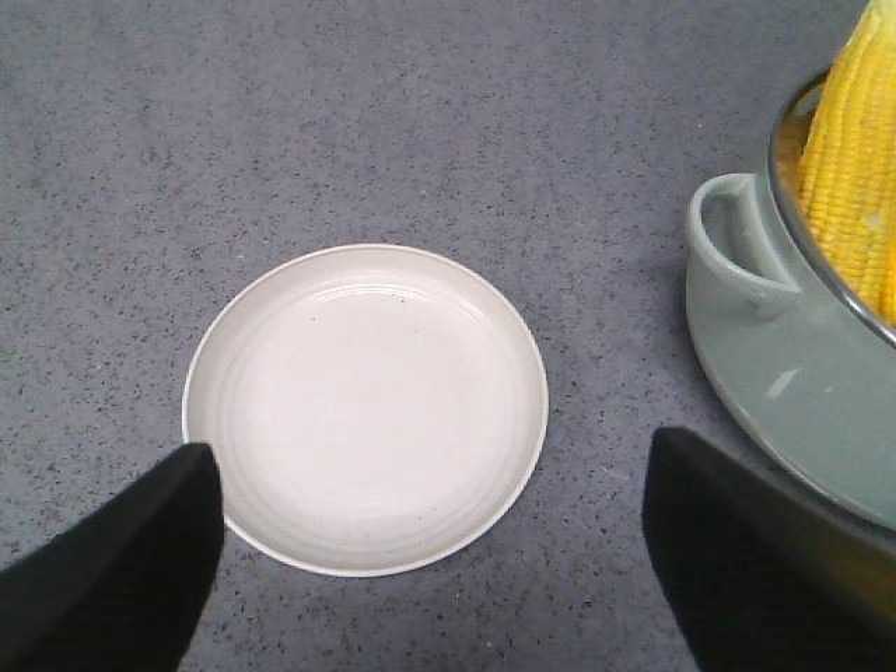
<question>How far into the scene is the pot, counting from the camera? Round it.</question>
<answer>32 centimetres</answer>
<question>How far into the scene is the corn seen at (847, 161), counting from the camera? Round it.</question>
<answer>33 centimetres</answer>
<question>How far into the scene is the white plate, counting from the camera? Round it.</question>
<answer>40 centimetres</answer>
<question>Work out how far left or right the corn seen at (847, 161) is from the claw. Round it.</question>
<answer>20 centimetres to the right</answer>
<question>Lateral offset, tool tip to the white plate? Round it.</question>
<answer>3 centimetres to the left</answer>
